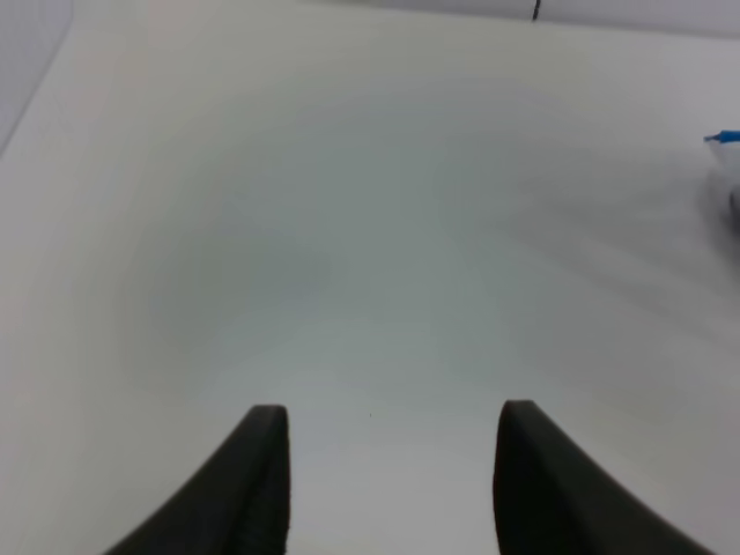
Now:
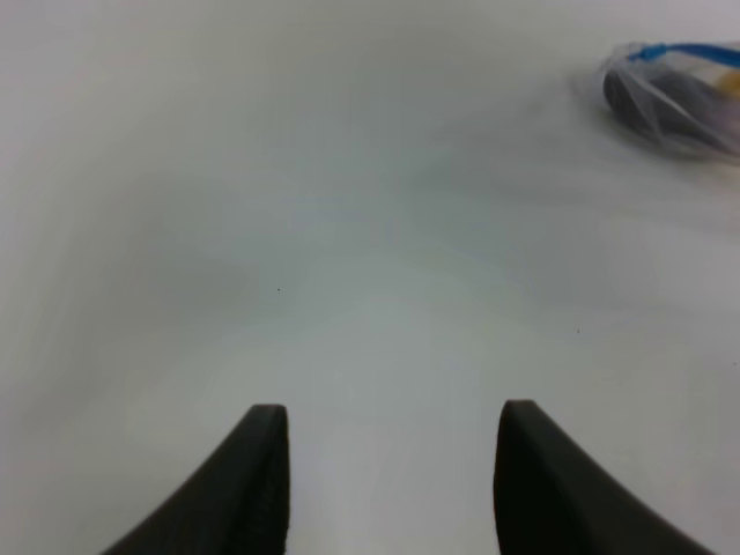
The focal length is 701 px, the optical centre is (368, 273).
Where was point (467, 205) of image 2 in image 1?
[576, 338]
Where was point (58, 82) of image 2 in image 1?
[174, 175]
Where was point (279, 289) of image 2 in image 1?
[378, 420]
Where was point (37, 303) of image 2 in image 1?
[145, 416]
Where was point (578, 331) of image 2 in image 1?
[692, 498]
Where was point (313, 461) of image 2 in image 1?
out of view
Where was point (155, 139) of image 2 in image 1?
[264, 243]
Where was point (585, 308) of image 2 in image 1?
[701, 471]
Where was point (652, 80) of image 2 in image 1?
out of view
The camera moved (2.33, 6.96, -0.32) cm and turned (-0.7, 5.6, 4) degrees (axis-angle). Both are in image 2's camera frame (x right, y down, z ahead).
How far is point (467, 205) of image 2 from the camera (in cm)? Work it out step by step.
In image 1: (576, 338)
Lens distortion: small
Corrected for the turn = (576, 338) rotated by (0.7, -5.6, -4) degrees = (507, 316)
Shift in y = 316 - 205 = 111 px
Pixels from centre = 316 - 273 = 43 px
Depth = (focal length * move down - pixels from centre * move ahead) / shift = (701 * 6.96 - 43 * (-0.32)) / 111 = (4878.96 - (-13.76)) / 111 = 4892.72 / 111 = 44.1 cm
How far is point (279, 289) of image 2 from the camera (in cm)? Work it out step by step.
In image 1: (378, 420)
Lens distortion: small
Corrected for the turn = (378, 420) rotated by (0.7, -5.6, -4) degrees = (319, 413)
Shift in y = 413 - 289 = 124 px
Pixels from centre = 413 - 273 = 140 px
Depth = (focal length * move down - pixels from centre * move ahead) / shift = (701 * 6.96 - 140 * (-0.32)) / 124 = (4878.96 - (-44.8)) / 124 = 4923.76 / 124 = 39.7 cm
